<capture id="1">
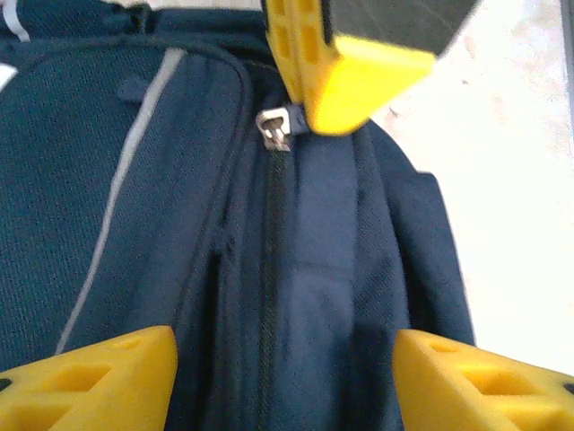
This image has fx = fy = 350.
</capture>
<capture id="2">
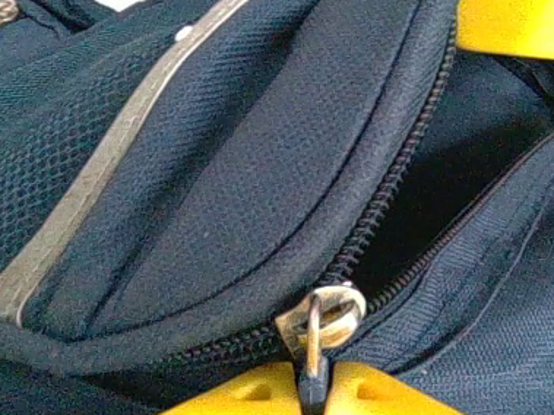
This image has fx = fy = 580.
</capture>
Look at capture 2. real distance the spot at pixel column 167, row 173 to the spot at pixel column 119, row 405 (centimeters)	4.2
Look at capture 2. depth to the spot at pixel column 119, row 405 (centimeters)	10.5
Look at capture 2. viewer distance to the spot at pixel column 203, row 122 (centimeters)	10.6
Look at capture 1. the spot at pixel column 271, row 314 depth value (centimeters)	10.6
